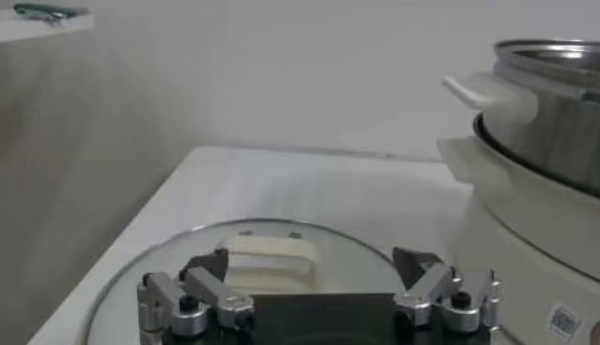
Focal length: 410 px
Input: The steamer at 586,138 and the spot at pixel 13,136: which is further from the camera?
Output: The more distant is the spot at pixel 13,136.
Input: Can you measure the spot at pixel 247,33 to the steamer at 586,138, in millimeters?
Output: Best guess: 498 mm.
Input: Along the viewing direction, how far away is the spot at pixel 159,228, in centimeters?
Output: It's 46.4 cm away.
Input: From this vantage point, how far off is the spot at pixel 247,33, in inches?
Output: Maybe 24.8 in.
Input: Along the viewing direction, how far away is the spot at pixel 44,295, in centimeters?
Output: Its depth is about 88.6 cm.
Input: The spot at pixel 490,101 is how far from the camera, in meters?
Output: Looks like 0.287 m.
